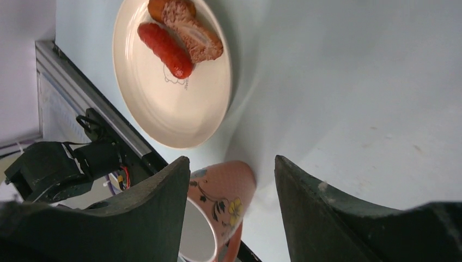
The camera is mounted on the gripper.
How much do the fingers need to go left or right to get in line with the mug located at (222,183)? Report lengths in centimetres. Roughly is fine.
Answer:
left by 1 centimetre
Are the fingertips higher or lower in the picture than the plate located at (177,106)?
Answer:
lower
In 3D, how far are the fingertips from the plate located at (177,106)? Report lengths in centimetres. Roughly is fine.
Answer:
approximately 19 centimetres
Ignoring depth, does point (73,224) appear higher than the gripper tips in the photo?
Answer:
no
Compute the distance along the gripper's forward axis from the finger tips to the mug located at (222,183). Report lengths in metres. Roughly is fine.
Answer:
approximately 0.03 metres
